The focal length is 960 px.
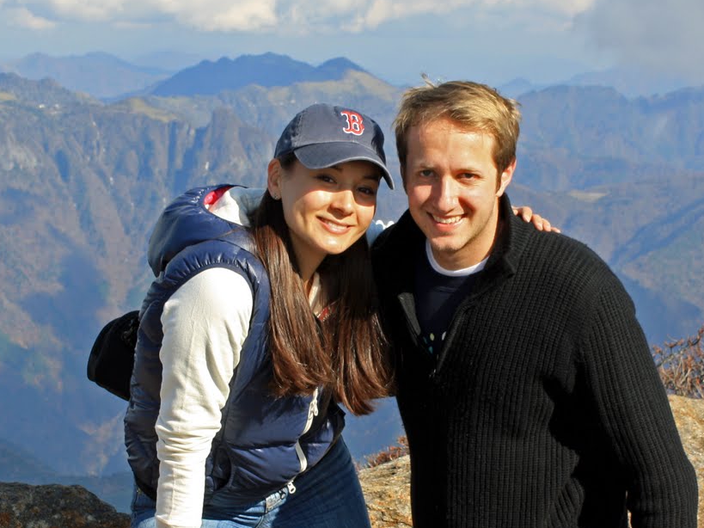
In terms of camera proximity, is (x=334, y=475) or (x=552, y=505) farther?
(x=334, y=475)

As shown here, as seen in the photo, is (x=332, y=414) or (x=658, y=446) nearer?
(x=658, y=446)

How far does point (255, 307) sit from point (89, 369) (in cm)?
165

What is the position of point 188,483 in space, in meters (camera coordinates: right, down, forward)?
(-0.82, 1.10, 4.79)

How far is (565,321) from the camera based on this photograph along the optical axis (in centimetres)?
450

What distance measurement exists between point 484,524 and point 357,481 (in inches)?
50.7

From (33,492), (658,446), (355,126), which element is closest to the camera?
(658,446)

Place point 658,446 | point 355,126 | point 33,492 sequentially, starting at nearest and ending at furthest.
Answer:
point 658,446 < point 355,126 < point 33,492

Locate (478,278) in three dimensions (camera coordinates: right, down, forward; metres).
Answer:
(0.64, 0.07, 4.87)

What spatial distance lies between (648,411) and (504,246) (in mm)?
1067

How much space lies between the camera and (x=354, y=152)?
5011 millimetres

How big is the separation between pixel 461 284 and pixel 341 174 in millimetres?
853

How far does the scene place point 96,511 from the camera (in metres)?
7.05

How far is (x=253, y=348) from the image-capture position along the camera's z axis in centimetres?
484

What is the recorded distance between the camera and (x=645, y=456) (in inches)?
173

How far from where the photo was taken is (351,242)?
16.9ft

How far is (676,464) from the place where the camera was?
4.43 metres

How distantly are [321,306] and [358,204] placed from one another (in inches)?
23.8

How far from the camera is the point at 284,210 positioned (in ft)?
16.8

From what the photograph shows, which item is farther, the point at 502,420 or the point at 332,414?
the point at 332,414

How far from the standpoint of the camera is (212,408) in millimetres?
4746

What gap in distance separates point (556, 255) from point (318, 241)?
123 cm

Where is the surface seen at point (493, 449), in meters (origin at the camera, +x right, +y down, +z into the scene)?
(0.69, 0.91, 4.66)
